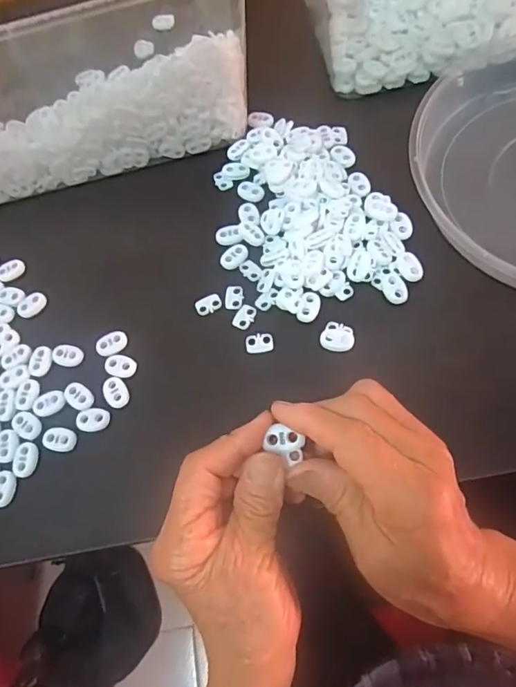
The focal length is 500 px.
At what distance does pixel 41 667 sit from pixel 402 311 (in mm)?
975

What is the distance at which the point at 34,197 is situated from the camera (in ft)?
1.402

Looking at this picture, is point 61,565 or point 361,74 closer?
point 361,74

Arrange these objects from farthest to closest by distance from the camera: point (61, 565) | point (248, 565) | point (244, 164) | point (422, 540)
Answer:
point (61, 565) → point (244, 164) → point (248, 565) → point (422, 540)

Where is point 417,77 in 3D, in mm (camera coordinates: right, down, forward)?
(134, -223, 416)

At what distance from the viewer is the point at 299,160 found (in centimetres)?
39.0

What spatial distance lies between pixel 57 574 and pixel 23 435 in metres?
0.835

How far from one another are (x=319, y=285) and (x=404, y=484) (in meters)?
0.173

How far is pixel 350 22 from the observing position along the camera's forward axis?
43.3 cm

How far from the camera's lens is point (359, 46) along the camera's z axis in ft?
1.400

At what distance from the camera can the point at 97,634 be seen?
3.063ft

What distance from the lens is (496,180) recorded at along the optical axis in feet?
1.245

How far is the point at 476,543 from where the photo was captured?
230mm

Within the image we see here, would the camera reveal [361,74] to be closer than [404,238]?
No

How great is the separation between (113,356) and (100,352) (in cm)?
1.0

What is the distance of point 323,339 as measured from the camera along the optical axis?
13.15 inches

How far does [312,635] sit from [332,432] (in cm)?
36.3

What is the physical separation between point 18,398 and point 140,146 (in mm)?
218

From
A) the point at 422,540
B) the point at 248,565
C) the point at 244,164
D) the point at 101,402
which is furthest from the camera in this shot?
the point at 244,164

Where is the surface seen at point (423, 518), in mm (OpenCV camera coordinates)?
(68, 72, 204)

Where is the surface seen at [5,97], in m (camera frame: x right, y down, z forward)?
(-0.225, -0.220, 0.443)

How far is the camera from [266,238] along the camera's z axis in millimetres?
375

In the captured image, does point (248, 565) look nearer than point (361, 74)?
Yes
